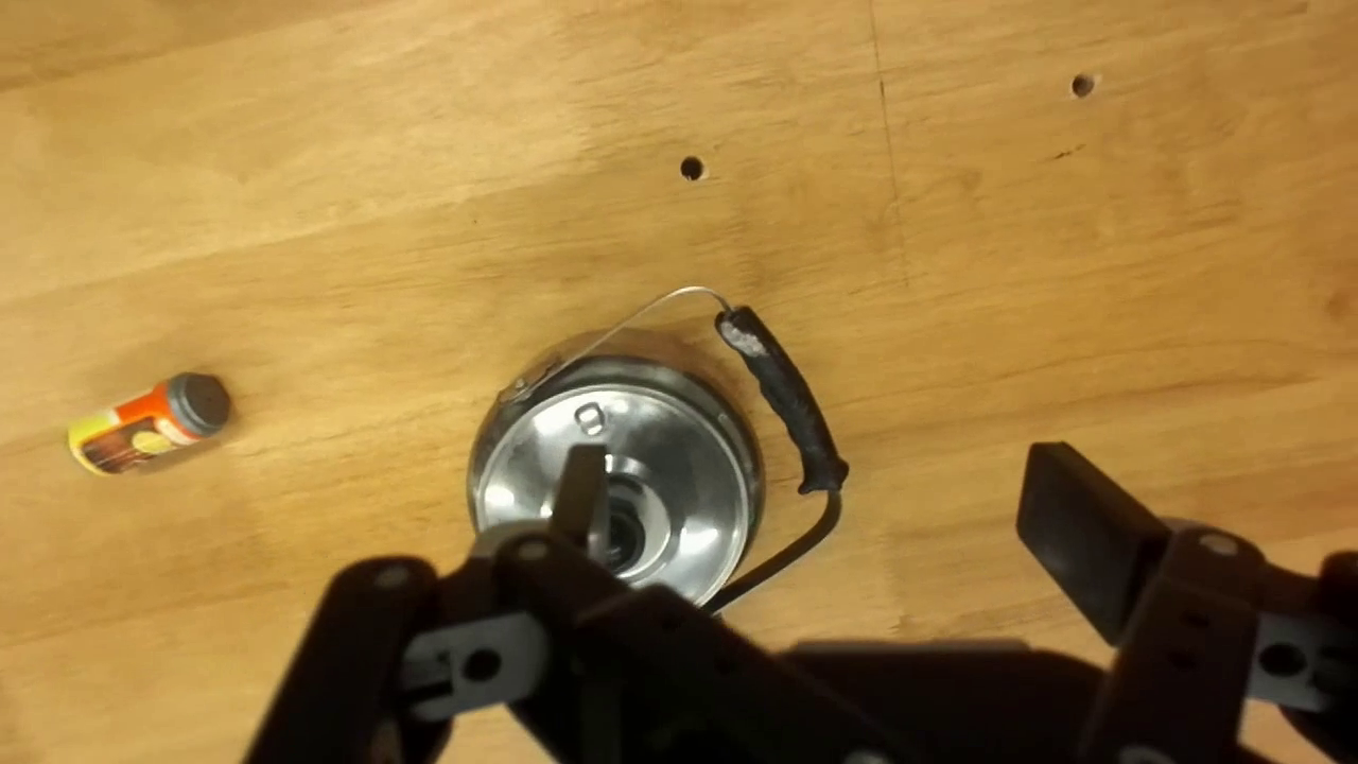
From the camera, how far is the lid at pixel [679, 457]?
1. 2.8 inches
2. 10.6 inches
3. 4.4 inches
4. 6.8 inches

2.

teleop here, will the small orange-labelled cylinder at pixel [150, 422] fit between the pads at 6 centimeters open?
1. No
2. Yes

2.

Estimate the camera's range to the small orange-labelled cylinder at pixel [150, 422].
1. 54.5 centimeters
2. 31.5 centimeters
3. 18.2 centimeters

2.

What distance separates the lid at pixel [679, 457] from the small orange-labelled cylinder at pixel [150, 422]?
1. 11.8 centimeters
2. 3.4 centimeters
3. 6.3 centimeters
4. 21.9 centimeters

4.

